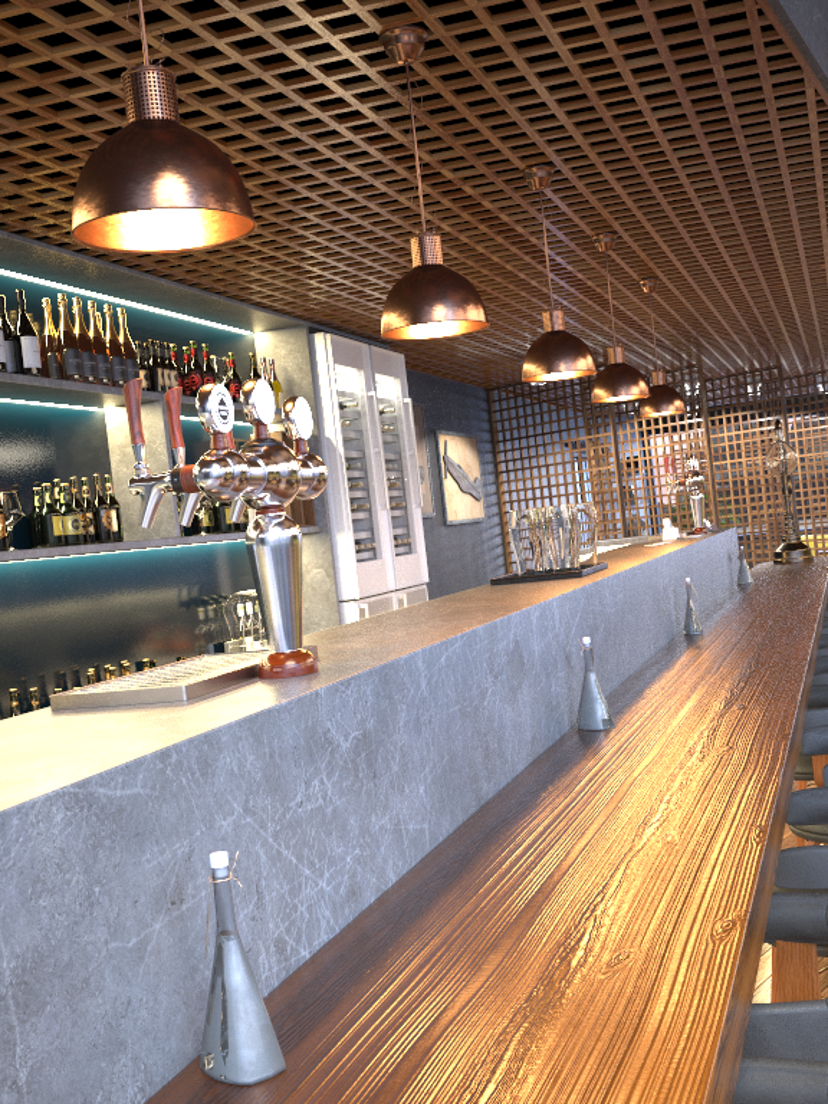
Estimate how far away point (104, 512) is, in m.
4.62
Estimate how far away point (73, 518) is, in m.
4.51
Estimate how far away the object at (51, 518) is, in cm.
444.9
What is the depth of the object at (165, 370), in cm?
521.6
